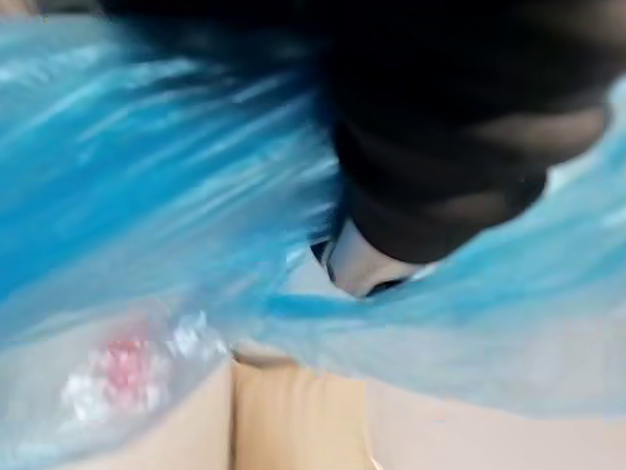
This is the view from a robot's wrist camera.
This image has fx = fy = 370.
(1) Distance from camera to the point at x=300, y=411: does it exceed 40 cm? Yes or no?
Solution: Yes.
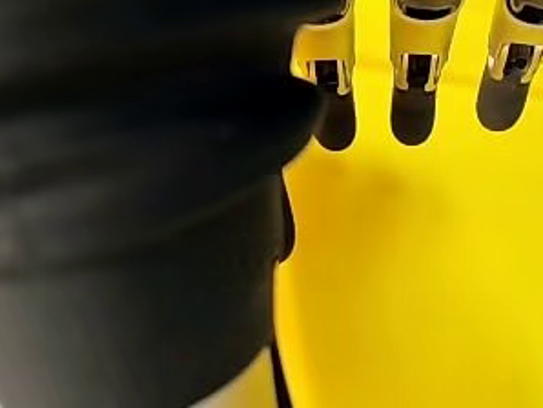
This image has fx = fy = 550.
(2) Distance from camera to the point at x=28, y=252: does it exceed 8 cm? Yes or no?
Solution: No.
